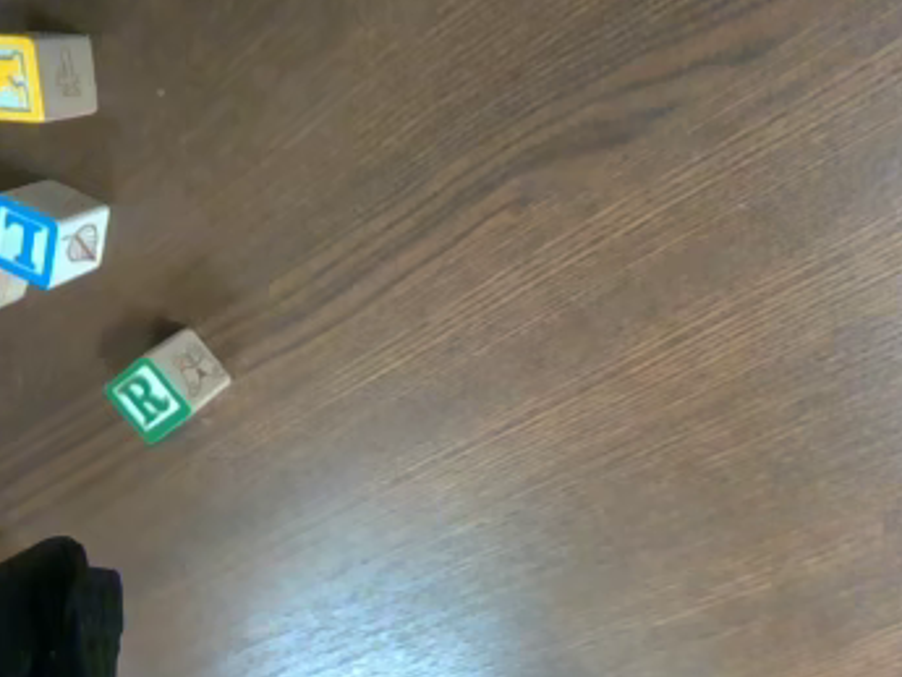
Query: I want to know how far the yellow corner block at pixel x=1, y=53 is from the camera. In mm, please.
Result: About 305 millimetres.
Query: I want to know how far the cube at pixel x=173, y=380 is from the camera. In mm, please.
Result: About 339 millimetres.
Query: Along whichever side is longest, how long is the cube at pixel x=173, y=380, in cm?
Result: About 4.3 centimetres.
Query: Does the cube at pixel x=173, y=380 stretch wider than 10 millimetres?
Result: Yes.
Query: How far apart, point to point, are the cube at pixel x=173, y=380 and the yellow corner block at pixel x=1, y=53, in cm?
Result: About 13.6 centimetres.
